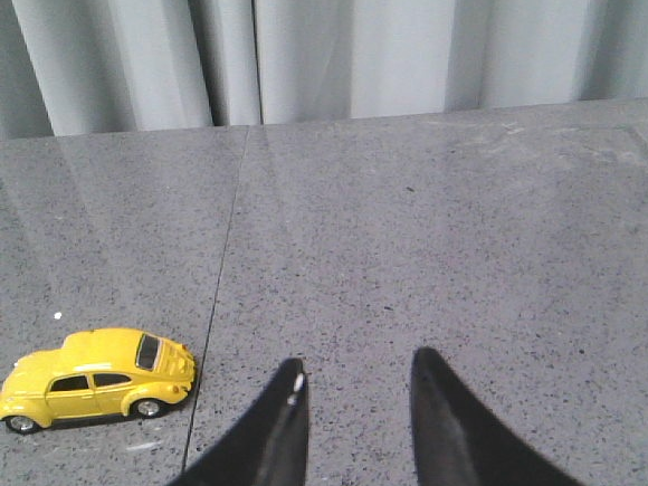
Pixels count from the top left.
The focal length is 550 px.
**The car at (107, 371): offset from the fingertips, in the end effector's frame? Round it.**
left: 14 cm / down: 10 cm / forward: 16 cm

